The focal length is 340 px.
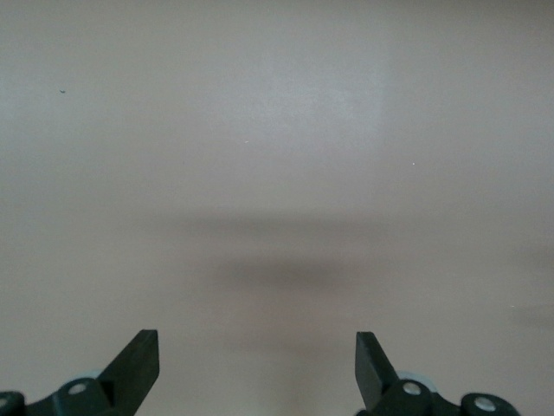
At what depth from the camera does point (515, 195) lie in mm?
550

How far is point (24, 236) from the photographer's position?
59.9 centimetres

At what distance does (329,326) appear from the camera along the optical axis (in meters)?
0.603

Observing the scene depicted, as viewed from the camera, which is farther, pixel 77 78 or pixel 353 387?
pixel 353 387

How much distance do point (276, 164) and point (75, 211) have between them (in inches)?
14.36

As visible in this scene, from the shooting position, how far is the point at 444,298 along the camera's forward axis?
0.586 m

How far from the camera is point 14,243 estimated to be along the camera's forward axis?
603 millimetres

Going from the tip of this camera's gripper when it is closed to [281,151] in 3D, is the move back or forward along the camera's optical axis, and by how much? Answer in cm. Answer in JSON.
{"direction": "forward", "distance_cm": 39.1}

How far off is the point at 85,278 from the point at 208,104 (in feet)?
1.264

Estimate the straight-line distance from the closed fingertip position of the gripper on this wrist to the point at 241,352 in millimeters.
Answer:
500

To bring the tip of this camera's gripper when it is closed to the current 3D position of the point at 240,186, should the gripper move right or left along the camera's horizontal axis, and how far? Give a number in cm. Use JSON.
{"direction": "left", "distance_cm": 5.6}

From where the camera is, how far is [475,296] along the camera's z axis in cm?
58.3

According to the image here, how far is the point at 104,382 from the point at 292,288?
1.617 feet

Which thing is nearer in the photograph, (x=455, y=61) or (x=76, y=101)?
(x=455, y=61)

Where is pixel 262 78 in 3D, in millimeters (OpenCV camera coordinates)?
(-27, -214, 537)

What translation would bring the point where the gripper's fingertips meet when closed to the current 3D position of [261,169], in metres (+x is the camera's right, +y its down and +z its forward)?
(-0.020, -0.133, 0.398)

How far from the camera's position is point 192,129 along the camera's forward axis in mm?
555

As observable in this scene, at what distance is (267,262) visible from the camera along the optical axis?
589 millimetres

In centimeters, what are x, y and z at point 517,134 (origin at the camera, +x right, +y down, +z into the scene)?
(38.2, -12.4, 53.4)

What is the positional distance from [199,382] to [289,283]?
26.4cm

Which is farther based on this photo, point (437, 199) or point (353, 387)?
point (353, 387)

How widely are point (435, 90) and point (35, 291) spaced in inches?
30.90

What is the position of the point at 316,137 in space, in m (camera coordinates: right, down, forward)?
(0.060, -0.122, 0.549)

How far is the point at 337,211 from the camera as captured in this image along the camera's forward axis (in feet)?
1.866

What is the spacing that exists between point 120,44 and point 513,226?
714mm
